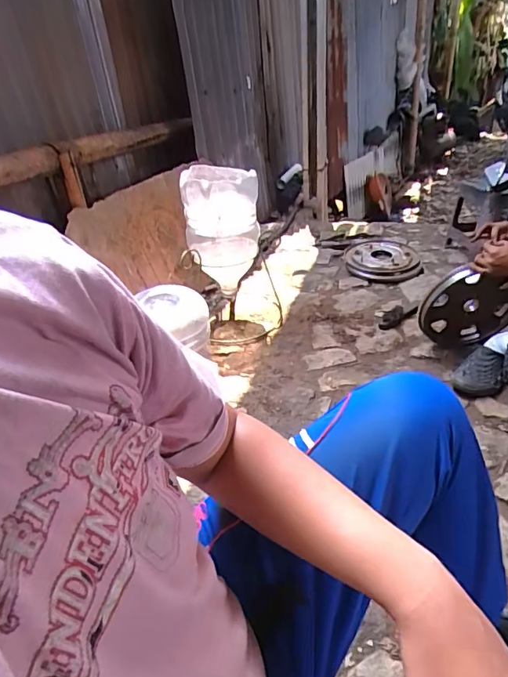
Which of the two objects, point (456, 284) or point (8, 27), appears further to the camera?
point (456, 284)

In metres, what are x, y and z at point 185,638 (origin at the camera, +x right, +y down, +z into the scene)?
(-0.043, 0.189, 0.299)

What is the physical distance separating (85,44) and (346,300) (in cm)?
120.7

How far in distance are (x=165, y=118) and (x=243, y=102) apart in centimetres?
45.2

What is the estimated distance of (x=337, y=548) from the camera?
0.406 metres

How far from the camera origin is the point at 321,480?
1.456 feet

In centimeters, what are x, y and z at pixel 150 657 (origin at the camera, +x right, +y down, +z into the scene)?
(-5.9, 18.2, 27.2)

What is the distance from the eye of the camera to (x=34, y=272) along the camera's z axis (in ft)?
0.814

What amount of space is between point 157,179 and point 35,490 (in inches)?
65.08

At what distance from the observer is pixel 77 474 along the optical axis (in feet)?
0.802

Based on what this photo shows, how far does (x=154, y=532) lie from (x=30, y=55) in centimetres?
144.9

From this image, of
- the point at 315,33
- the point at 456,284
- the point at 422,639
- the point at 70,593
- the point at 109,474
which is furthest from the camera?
the point at 315,33

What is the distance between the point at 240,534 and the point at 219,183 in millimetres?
1199

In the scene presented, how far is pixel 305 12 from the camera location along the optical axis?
2.146 metres

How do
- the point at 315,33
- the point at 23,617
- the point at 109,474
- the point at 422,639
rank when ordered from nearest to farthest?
the point at 23,617 → the point at 109,474 → the point at 422,639 → the point at 315,33

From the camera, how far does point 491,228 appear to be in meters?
1.423

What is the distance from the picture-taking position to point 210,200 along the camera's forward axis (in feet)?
4.924

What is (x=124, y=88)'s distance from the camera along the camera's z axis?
1.738m

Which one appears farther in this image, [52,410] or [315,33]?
[315,33]

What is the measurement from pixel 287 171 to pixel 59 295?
8.746 ft

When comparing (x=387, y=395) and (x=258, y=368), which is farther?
(x=258, y=368)

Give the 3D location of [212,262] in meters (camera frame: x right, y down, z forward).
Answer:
(-0.138, -0.248, 1.599)

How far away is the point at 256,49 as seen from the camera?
2.243 meters
